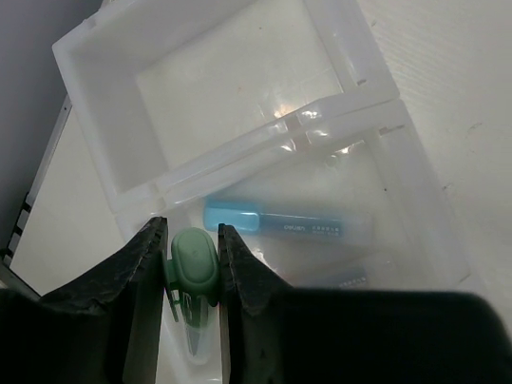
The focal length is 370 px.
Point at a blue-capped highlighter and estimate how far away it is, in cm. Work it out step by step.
Pixel: (342, 228)
Endpoints: (203, 213), (371, 230)
Size in pixels = sqrt((371 - 203)^2 + (230 - 213)^2) = 169 px
Actual size: about 11.6 cm
Distance from the camera = focal length * actual size / size in pixels = 370 * 11.6 / 169 = 25.4 cm
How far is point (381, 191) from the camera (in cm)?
24.5
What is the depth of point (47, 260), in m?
0.363
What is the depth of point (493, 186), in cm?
22.4
